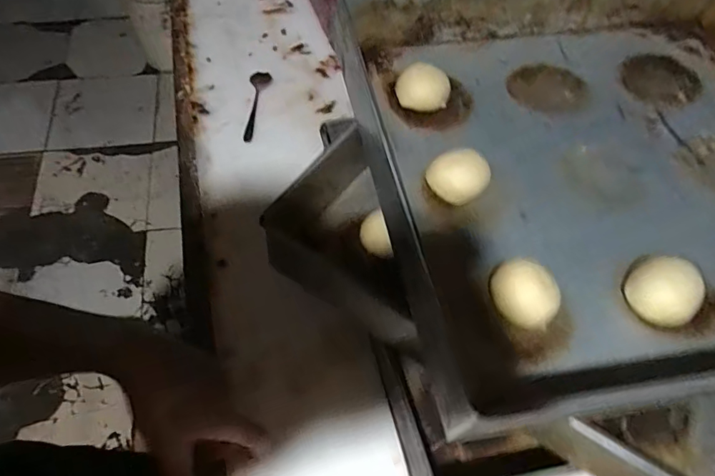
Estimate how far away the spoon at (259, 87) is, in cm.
67.1
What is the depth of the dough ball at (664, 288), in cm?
36.0
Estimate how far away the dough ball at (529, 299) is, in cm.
35.3
